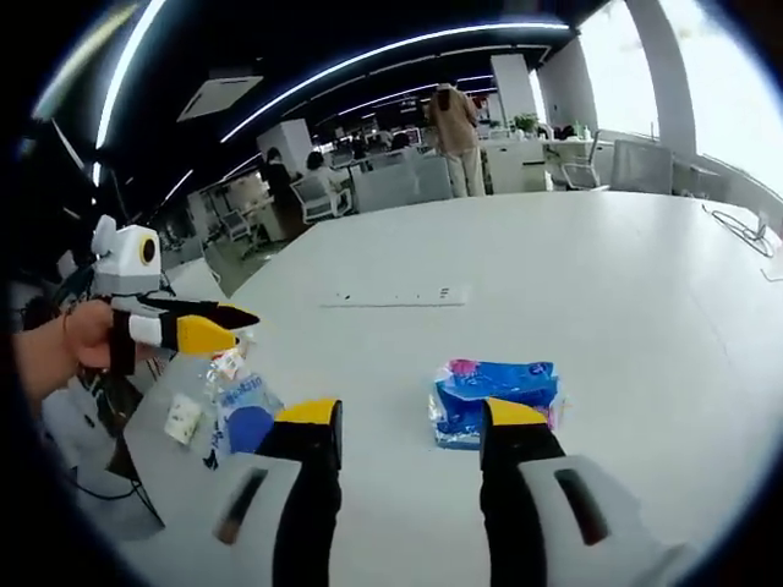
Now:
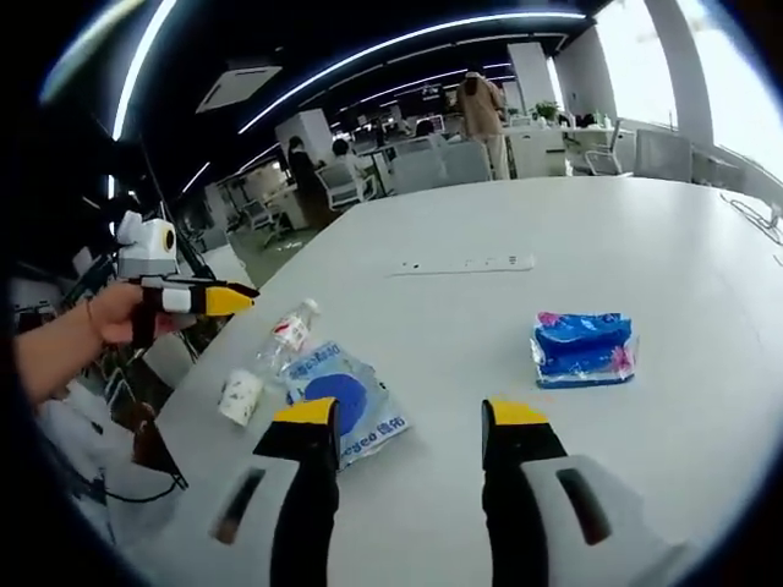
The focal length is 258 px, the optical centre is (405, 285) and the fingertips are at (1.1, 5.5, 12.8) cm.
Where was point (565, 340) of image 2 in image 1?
[470, 398]
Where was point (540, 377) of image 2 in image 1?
[437, 435]
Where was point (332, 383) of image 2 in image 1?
[250, 414]
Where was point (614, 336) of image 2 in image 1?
[535, 396]
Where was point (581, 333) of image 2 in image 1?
[493, 390]
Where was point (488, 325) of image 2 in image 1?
[401, 370]
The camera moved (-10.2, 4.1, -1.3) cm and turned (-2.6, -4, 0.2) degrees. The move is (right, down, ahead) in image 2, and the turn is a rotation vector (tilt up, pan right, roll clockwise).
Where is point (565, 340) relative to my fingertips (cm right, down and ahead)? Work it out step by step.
In image 1: (470, 398)
Lens distortion: too large to triangulate
Depth ~ 25.5 cm
Right of the camera ~ 18.7 cm
Down from the camera ~ 6.5 cm
From the fingertips = (right, down, depth) - fingertips = (18.7, 6.5, 25.5) - (1.1, 5.5, 12.8) = (17.6, 1.0, 12.7) cm
Would the fingertips close on that exact spot? no
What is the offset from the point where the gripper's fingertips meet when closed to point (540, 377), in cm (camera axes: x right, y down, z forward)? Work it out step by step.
In image 1: (437, 435)
Lens distortion: too large to triangulate
Depth ~ 25.0 cm
Right of the camera ~ 15.2 cm
Down from the camera ~ 10.4 cm
From the fingertips = (right, down, depth) - fingertips = (15.2, 10.4, 25.0) - (1.1, 5.5, 12.8) = (14.1, 4.9, 12.2) cm
Would the fingertips close on that exact spot? no
